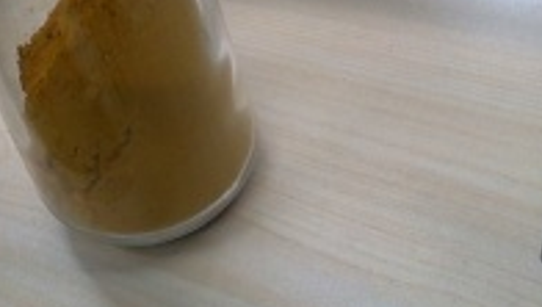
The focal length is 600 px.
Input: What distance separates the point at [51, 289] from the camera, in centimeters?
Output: About 15 cm.
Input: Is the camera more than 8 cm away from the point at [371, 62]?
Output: Yes.
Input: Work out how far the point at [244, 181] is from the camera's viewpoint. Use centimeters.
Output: About 16 cm.
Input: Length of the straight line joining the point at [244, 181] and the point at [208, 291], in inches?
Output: About 1 in.
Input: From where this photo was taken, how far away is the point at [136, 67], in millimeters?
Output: About 112 mm.
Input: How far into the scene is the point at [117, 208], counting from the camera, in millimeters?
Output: About 136 mm.
